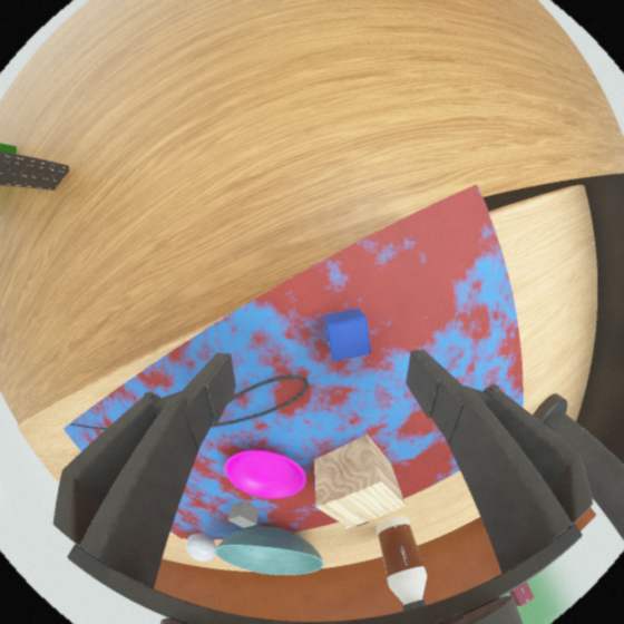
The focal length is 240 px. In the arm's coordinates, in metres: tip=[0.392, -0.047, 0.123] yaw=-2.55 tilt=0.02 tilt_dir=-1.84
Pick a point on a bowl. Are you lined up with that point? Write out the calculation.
Bowl: at (265, 474)
Spot straight below the gripper: (318, 340)
Gap right in the picture ~ -0.057 m
Gap up in the picture ~ -0.157 m
Picture right, in the arm's axes = (cos(yaw), sin(yaw)) = (cos(-2.55), sin(-2.55)) = (-0.830, -0.558)
Picture up, in the arm's axes = (-sin(yaw), cos(yaw)) = (0.558, -0.830)
Move = gap right * picture right + gap up * picture up = -0.057 * (-0.830, -0.558) + (-0.157) * (0.558, -0.830) = (-0.040, 0.162) m
Target = tip + move = (0.392, -0.047) + (-0.040, 0.162) = (0.352, 0.115) m
Length of the move = sqrt((-0.040)**2 + 0.162**2) = 0.167 m
Lined up (within 0.02 m)? 0.167 >= 0.02, so no
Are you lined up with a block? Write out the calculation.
Block: at (348, 334)
Spot straight below the gripper: (318, 340)
Gap right in the picture ~ 0.019 m
Gap up in the picture ~ 0.014 m
Picture right, in the arm's axes = (cos(yaw), sin(yaw)) = (cos(-2.55), sin(-2.55)) = (-0.830, -0.558)
Picture up, in the arm's axes = (-sin(yaw), cos(yaw)) = (0.558, -0.830)
Move = gap right * picture right + gap up * picture up = 0.019 * (-0.830, -0.558) + 0.014 * (0.558, -0.830) = (-0.008, -0.022) m
Target = tip + move = (0.392, -0.047) + (-0.008, -0.022) = (0.384, -0.069) m
Length of the move = sqrt((-0.008)**2 + (-0.022)**2) = 0.023 m
Lined up (within 0.02 m)? 0.023 >= 0.02, so no
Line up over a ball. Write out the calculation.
Ball: at (201, 546)
Spot straight below the gripper: (318, 340)
Gap right in the picture ~ -0.196 m
Gap up in the picture ~ -0.368 m
Picture right, in the arm's axes = (cos(yaw), sin(yaw)) = (cos(-2.55), sin(-2.55)) = (-0.830, -0.558)
Picture up, in the arm's axes = (-sin(yaw), cos(yaw)) = (0.558, -0.830)
Move = gap right * picture right + gap up * picture up = -0.196 * (-0.830, -0.558) + (-0.368) * (0.558, -0.830) = (-0.043, 0.415) m
Target = tip + move = (0.392, -0.047) + (-0.043, 0.415) = (0.349, 0.368) m
Length of the move = sqrt((-0.043)**2 + 0.415**2) = 0.417 m
Lined up already (within 0.02 m)? 0.417 >= 0.02, so no
